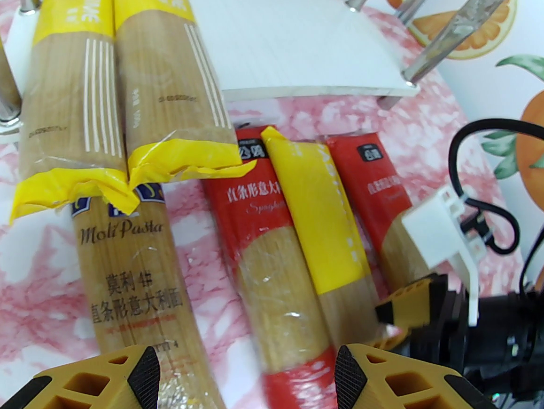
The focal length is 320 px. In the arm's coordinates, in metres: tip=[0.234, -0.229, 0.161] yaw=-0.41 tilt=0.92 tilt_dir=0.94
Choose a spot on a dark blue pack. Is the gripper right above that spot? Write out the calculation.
Dark blue pack: pixel (141, 282)
Spot straight below the gripper: (179, 344)
Error right in the image ~ -0.028 m
Error up in the image ~ 0.042 m
Image right, in the arm's axes = (cos(yaw), sin(yaw)) = (cos(-0.41), sin(-0.41)) = (0.917, -0.399)
Image up, in the arm's axes = (-sin(yaw), cos(yaw)) = (0.399, 0.917)
Move = error right * image right + error up * image up = -0.028 * (0.917, -0.399) + 0.042 * (0.399, 0.917) = (-0.009, 0.050) m
Goal = tip + move = (0.234, -0.229) + (-0.009, 0.050) = (0.225, -0.179) m
Length of the move = sqrt((-0.009)**2 + 0.050**2) = 0.051 m
Lined up (within 0.02 m)? 0.051 >= 0.02, so no
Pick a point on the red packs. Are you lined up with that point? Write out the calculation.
Red packs: pixel (254, 245)
Spot straight below the gripper: (179, 344)
Error right in the image ~ 0.056 m
Error up in the image ~ 0.077 m
Image right, in the arm's axes = (cos(yaw), sin(yaw)) = (cos(-0.41), sin(-0.41)) = (0.917, -0.399)
Image up, in the arm's axes = (-sin(yaw), cos(yaw)) = (0.399, 0.917)
Move = error right * image right + error up * image up = 0.056 * (0.917, -0.399) + 0.077 * (0.399, 0.917) = (0.082, 0.048) m
Goal = tip + move = (0.234, -0.229) + (0.082, 0.048) = (0.316, -0.181) m
Length of the move = sqrt(0.082**2 + 0.048**2) = 0.095 m
Lined up (within 0.02 m)? 0.095 >= 0.02, so no
